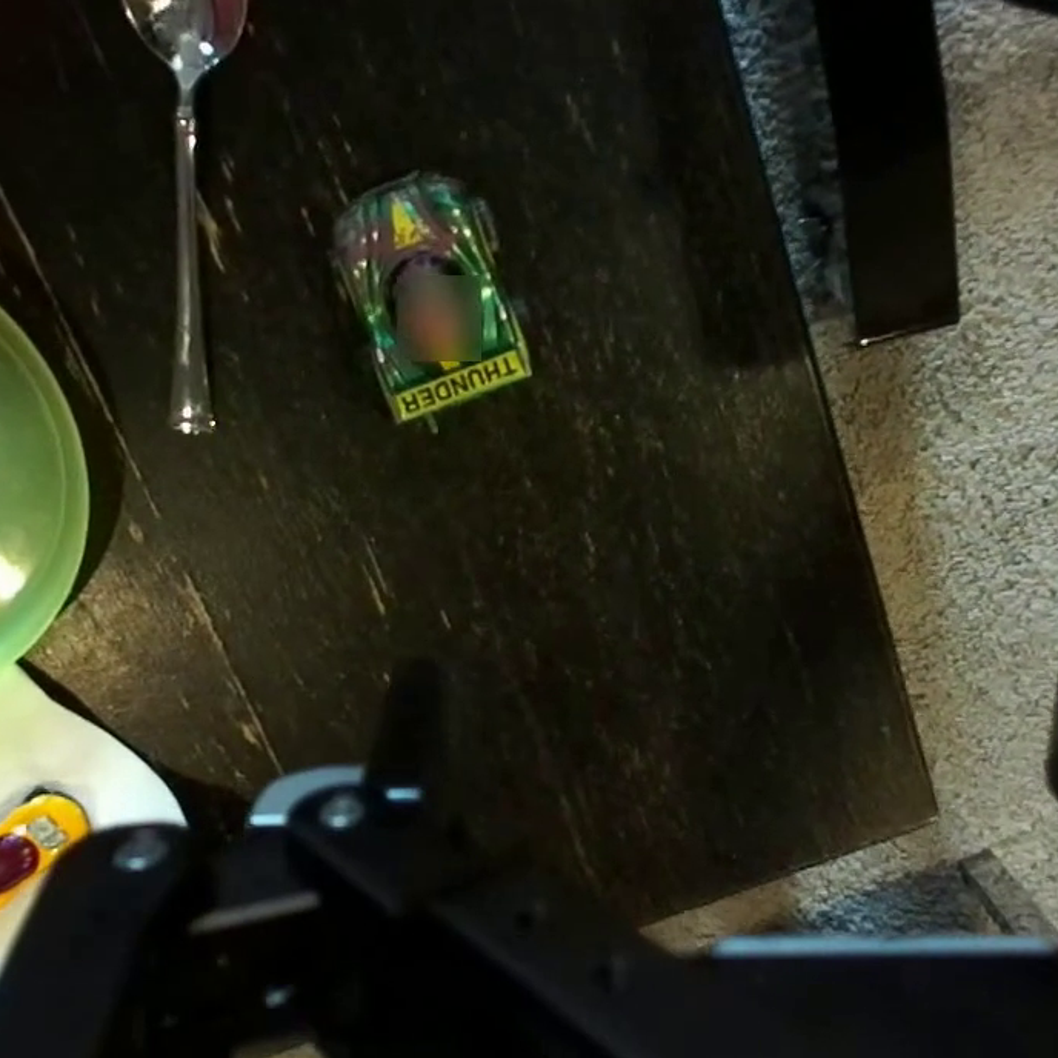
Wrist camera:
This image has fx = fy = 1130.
Q: Say the metal handle is blown leftward. Does it drift toward the middle or the edge of the image?
A: the edge
Q: If this photo were rotated 90 degrees counterclockwise, would the toy car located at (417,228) be above or below the metal handle?
A: above
